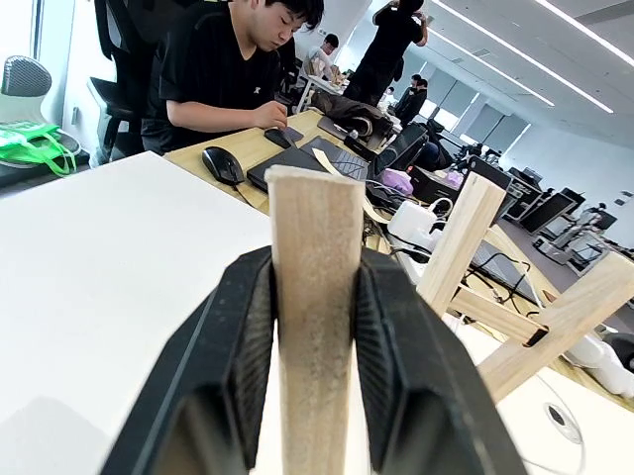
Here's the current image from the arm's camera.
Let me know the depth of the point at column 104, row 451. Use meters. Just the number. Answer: 0.19
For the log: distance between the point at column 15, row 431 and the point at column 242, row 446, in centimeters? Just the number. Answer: 22
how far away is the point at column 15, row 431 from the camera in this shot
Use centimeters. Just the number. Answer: 18
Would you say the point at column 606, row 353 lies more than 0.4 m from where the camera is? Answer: yes
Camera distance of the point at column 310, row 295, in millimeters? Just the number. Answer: 83
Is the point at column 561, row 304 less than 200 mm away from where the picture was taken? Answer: no
